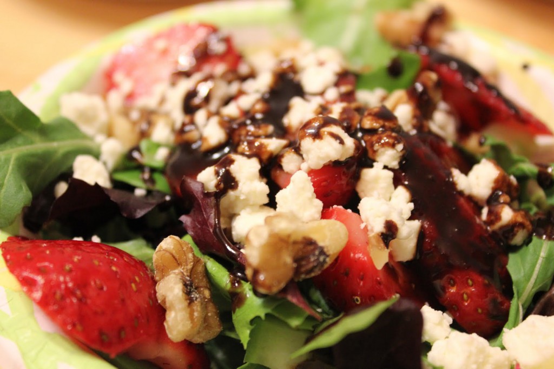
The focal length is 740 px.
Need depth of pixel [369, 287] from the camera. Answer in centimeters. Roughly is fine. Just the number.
13
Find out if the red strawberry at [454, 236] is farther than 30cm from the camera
no
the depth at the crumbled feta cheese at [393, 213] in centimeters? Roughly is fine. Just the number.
13
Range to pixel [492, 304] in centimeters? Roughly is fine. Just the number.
14
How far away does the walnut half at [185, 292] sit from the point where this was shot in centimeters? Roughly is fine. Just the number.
13
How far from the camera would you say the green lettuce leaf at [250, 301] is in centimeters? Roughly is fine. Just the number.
13
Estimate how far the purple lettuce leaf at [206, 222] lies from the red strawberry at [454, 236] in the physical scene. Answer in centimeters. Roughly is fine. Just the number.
5
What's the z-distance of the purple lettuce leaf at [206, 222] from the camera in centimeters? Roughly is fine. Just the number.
14
